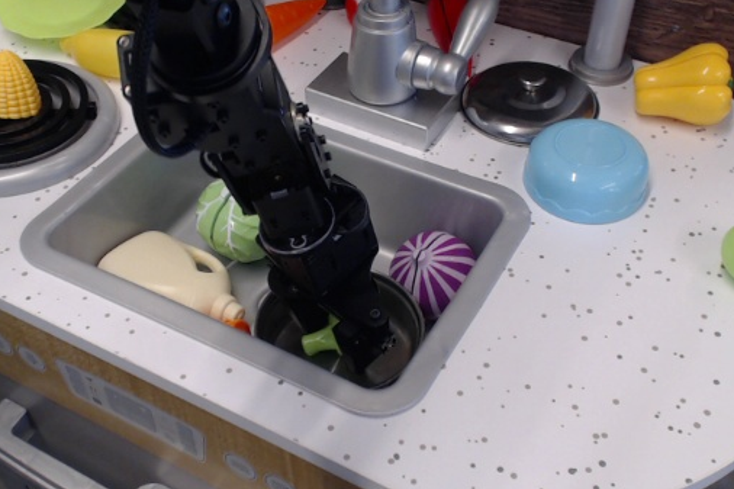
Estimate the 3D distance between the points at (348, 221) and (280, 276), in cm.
7.0
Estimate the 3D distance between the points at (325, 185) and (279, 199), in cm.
2.3
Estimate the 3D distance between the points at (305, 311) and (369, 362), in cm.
5.0
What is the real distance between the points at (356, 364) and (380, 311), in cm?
5.3
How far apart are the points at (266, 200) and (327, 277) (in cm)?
6.5
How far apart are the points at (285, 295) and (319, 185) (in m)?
0.104
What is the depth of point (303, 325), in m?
0.531
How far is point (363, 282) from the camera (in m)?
0.471
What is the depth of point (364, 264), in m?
0.479
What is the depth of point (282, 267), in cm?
49.0
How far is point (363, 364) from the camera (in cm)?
49.6
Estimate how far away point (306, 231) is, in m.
0.438
